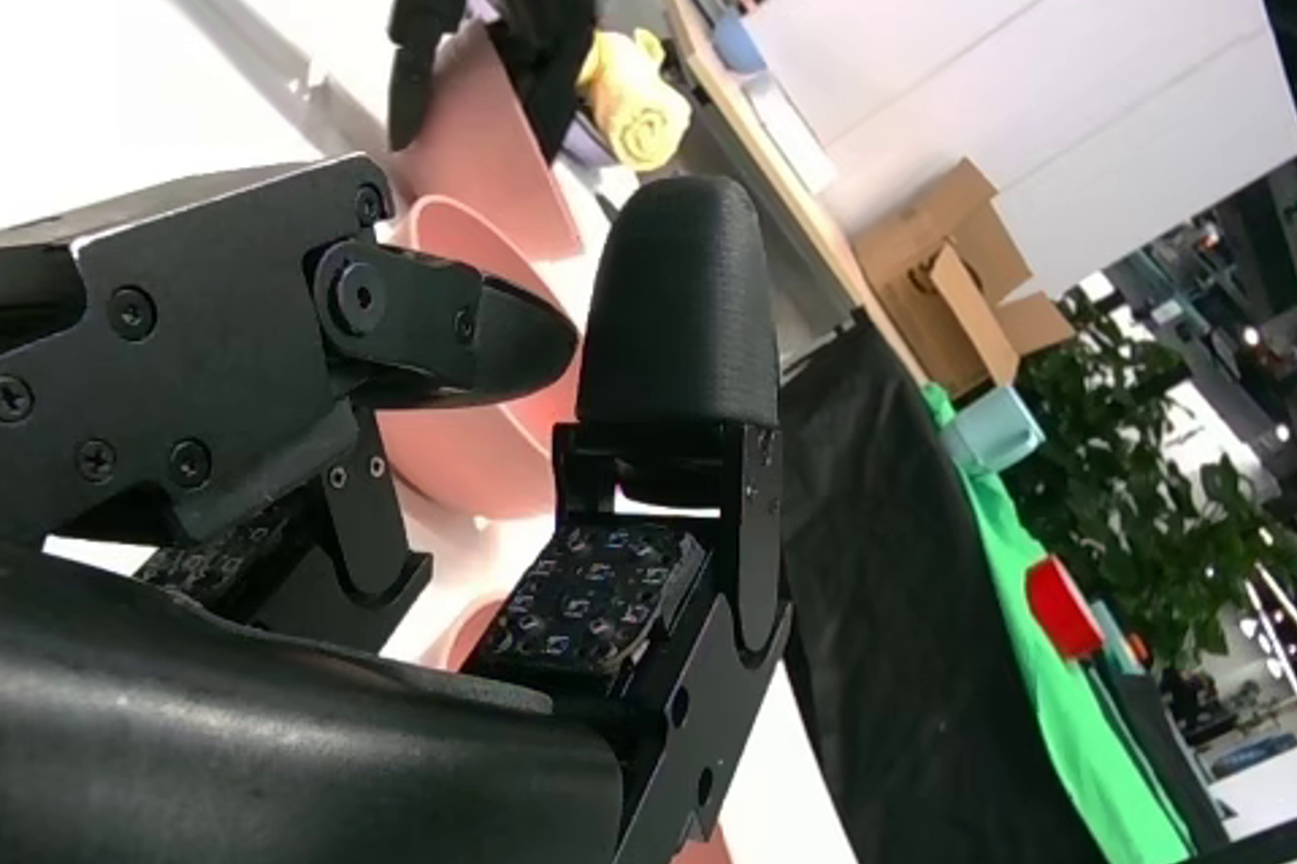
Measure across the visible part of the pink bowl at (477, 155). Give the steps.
Real size ≈ 6.3 cm
Opposite edges: (409, 192), (532, 136)
Apparent size = √((532 - 409)² + (192 - 136)²) = 135 px
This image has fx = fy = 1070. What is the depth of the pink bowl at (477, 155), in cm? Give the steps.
Depth = focal length × real size / apparent size = 1070 × 6.3 / 135 = 49.9 cm
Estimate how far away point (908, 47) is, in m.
2.116
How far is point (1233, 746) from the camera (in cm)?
459.6
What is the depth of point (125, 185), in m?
0.328
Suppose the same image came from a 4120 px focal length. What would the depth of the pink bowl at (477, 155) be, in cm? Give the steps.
Depth = focal length × real size / apparent size = 4120 × 6.3 / 135 = 192.3 cm
